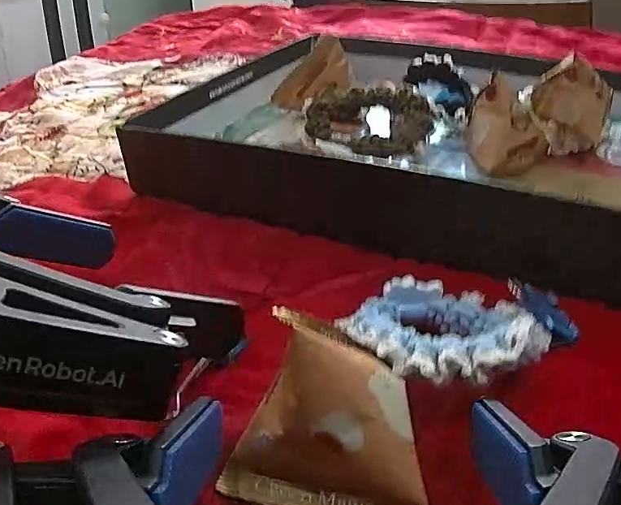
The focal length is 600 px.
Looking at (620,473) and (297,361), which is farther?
(297,361)

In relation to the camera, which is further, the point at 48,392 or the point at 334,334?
the point at 334,334

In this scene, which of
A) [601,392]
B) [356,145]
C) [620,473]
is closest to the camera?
[620,473]

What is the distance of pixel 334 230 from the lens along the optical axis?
0.893ft

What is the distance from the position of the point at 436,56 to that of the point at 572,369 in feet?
0.97

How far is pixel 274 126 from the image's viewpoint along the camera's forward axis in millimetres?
384

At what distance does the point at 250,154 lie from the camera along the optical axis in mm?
274

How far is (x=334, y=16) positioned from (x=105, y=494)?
68.2 cm

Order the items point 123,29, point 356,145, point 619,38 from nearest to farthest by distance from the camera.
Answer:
point 356,145, point 619,38, point 123,29

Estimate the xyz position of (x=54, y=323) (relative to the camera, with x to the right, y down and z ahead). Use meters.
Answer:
(-0.048, 0.013, 0.105)

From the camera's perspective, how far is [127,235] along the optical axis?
11.51 inches

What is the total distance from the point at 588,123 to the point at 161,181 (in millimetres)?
235

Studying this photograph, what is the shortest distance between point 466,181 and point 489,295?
0.151 feet

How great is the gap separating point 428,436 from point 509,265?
0.09m

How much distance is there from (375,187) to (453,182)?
0.04m

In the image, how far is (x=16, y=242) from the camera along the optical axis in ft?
0.67

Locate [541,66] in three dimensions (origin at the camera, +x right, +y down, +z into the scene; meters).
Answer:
(0.159, -0.130, 0.387)

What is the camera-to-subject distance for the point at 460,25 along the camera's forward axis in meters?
0.61

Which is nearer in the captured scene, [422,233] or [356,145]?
[422,233]

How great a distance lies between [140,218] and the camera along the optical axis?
305mm

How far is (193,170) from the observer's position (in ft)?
0.98

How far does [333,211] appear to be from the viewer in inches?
10.50

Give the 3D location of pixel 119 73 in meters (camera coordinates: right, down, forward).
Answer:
(-0.190, -0.177, 0.562)
